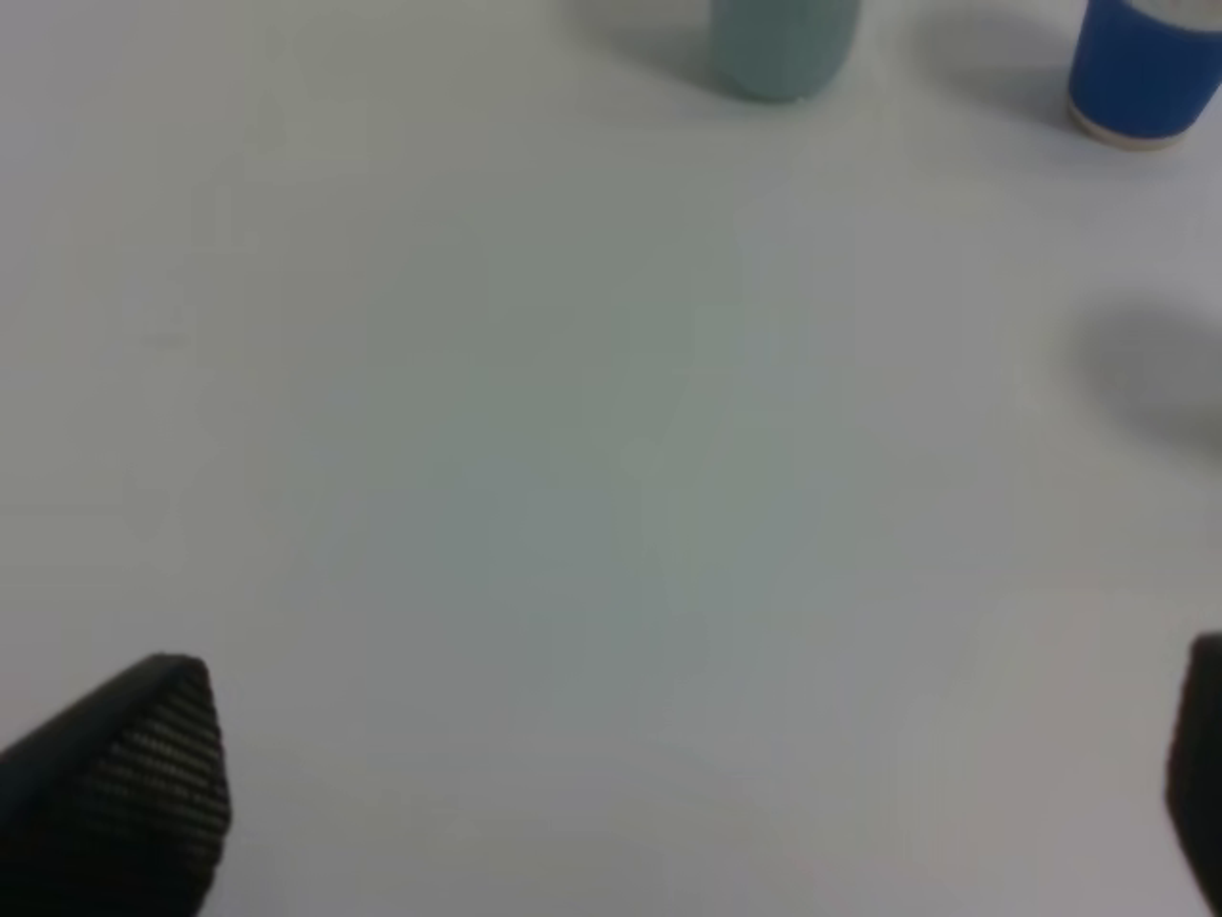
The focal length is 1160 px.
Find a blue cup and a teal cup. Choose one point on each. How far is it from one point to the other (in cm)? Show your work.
Blue cup: pixel (1142, 75), depth ~ 41.4 cm
Teal cup: pixel (778, 46), depth ~ 44.1 cm
Gap across the image ~ 12.6 cm
Depth gap = 44.1 - 41.4 = 2.7 cm
Distance = sqrt(gap across the image**2 + depth gap**2) = sqrt(12.6**2 + 2.7**2) = 12.9 cm
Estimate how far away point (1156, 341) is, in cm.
39.2
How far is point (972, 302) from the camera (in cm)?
40.4
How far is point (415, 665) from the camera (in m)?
0.313
